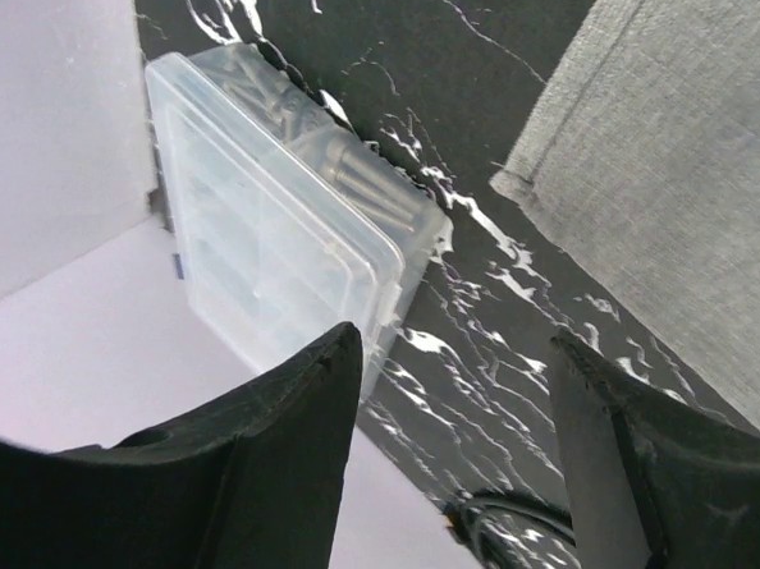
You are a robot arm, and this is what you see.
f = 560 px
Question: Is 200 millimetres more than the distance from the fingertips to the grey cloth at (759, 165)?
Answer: yes

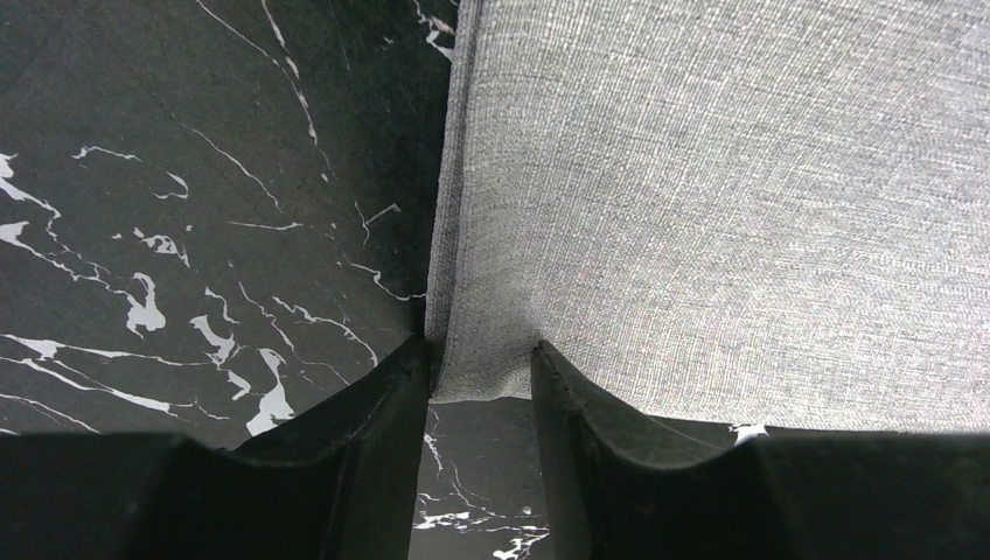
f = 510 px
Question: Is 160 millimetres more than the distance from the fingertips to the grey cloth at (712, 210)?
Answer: yes

